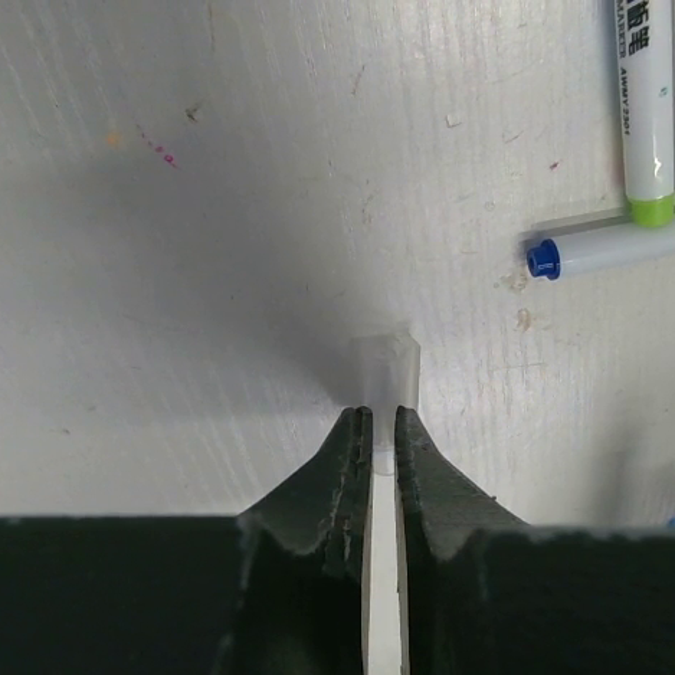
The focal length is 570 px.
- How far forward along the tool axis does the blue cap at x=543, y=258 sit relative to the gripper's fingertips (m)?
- 0.019 m
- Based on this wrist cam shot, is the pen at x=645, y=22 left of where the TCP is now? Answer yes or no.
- no
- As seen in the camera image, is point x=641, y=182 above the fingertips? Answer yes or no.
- yes
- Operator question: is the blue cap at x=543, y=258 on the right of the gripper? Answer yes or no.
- yes
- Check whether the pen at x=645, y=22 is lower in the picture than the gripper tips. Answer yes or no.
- no
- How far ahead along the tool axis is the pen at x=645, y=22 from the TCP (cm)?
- 3.1 cm
